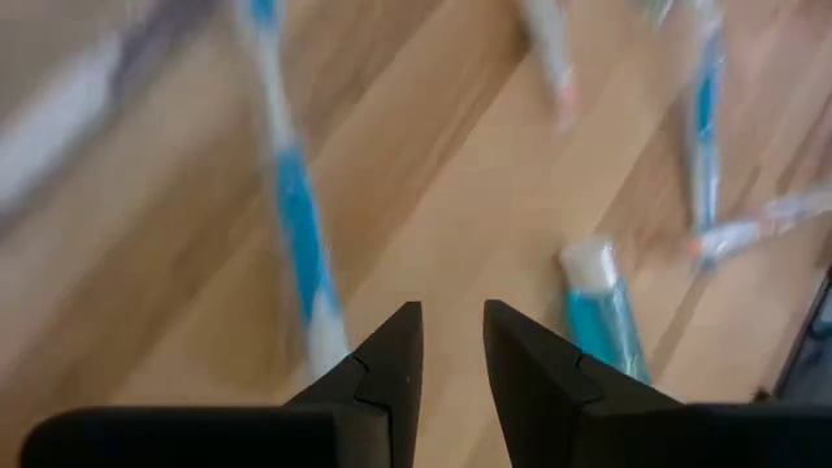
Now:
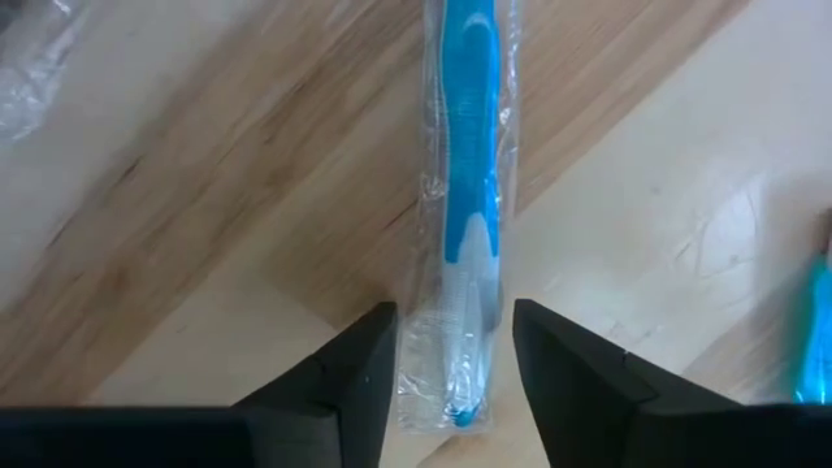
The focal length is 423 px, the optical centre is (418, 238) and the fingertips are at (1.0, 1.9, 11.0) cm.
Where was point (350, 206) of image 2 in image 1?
[239, 299]
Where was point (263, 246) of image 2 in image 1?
[185, 333]
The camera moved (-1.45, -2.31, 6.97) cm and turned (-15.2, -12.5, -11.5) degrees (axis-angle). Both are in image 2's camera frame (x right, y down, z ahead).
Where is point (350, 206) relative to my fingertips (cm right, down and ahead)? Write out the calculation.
Same point in image 1: (239, 299)
Lens distortion: small
Corrected for the turn = (239, 299) rotated by (15.2, 12.5, 11.5) degrees = (342, 160)
Parallax in y = 160 - 206 = -46 px
Pixels from centre = 160 - 238 = -78 px
Depth = (focal length * move down - pixels from centre * move ahead) / parallax = (423 * (-2.31) - (-78) * 6.97) / (-46) = (-977.13 - (-543.66)) / (-46) = -433.47 / (-46) = 9.4 cm
Right of the camera = (x - centre x) * depth / focal length = (350 - 418) * 9.4 / 423 = -1.5 cm
Down from the camera = (y - centre y) * depth / focal length = (206 - 238) * 9.4 / 423 = -0.7 cm
From the fingertips = (right, down, depth) - fingertips = (-1.5, -0.7, 9.4) - (1.0, 1.9, 11.0) = (-2.5, -2.6, -1.6) cm
Would closing now pinch that exact spot? no
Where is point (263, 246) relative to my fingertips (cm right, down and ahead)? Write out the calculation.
Same point in image 1: (185, 333)
Lens distortion: small
Corrected for the turn = (185, 333) rotated by (15.2, 12.5, 11.5) degrees = (294, 182)
Parallax in y = 182 - 246 = -64 px
Pixels from centre = 182 - 238 = -56 px
Depth = (focal length * move down - pixels from centre * move ahead) / parallax = (423 * (-2.31) - (-56) * 6.97) / (-64) = (-977.13 - (-390.32)) / (-64) = -586.81 / (-64) = 9.2 cm
Right of the camera = (x - centre x) * depth / focal length = (263 - 418) * 9.2 / 423 = -3.4 cm
Down from the camera = (y - centre y) * depth / focal length = (246 - 238) * 9.2 / 423 = 0.2 cm
From the fingertips = (right, down, depth) - fingertips = (-3.4, 0.2, 9.2) - (1.0, 1.9, 11.0) = (-4.4, -1.7, -1.8) cm
Would closing now pinch that exact spot? no
